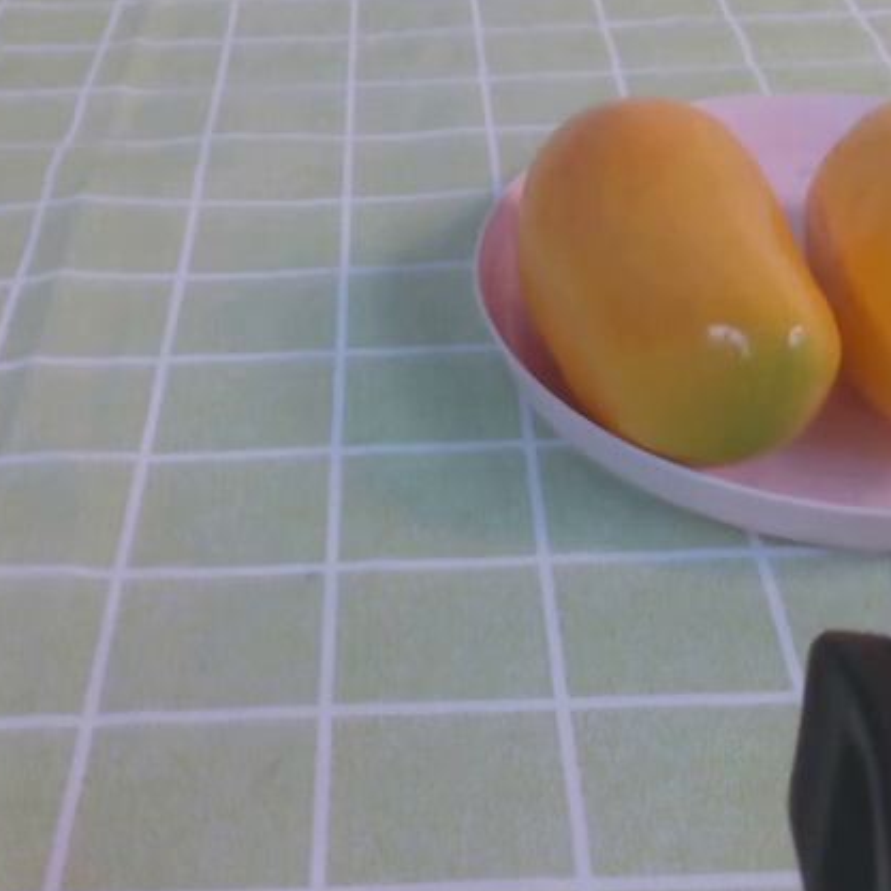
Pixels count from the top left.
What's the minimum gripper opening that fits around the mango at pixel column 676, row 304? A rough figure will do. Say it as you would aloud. six centimetres
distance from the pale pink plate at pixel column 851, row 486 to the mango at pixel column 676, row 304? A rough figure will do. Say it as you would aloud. seven centimetres
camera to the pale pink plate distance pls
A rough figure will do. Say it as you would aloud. thirty centimetres
